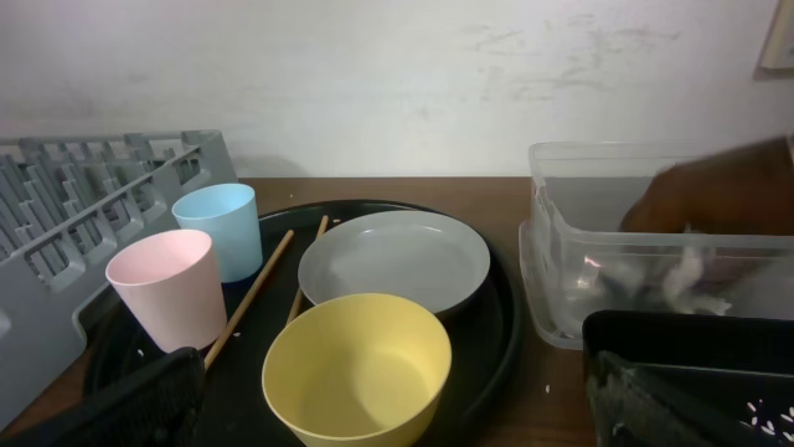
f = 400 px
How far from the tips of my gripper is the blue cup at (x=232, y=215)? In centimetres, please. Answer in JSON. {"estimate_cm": 31.4}
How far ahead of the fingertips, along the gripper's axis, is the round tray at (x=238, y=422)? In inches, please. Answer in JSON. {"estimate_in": 4.8}
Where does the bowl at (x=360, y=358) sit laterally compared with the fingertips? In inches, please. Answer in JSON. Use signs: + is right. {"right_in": -1.0}
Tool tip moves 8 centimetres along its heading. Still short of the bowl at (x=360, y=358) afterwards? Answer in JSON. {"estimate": true}
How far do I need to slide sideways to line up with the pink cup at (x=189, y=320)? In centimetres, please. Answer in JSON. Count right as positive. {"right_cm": -16.1}
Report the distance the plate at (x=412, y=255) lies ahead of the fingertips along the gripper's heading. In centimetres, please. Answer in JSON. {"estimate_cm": 31.1}
